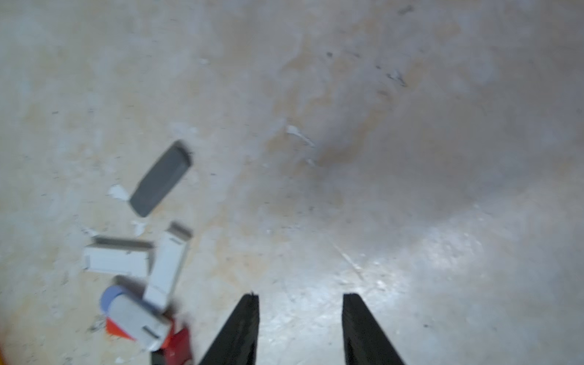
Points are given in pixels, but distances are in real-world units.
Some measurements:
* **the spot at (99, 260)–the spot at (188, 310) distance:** 8.4 cm
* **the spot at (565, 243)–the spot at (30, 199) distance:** 37.9 cm
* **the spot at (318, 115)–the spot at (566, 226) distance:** 14.2 cm
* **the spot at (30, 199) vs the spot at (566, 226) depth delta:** 7.9 cm
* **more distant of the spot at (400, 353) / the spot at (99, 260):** the spot at (99, 260)
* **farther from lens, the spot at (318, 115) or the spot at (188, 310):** the spot at (188, 310)
